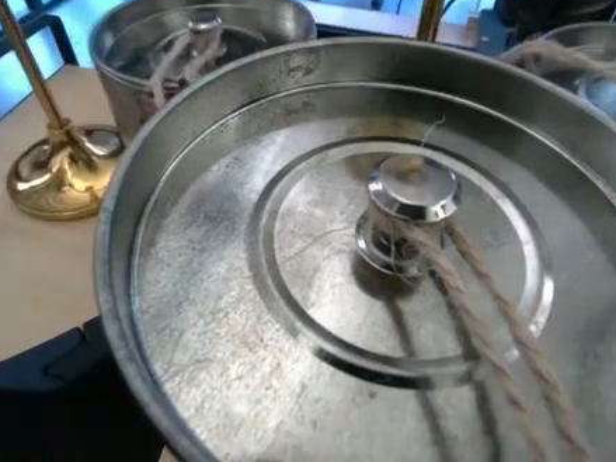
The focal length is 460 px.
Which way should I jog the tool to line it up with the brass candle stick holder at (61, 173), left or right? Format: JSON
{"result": "left"}
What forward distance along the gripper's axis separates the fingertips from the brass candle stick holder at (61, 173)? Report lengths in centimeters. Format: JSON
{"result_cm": 11.5}
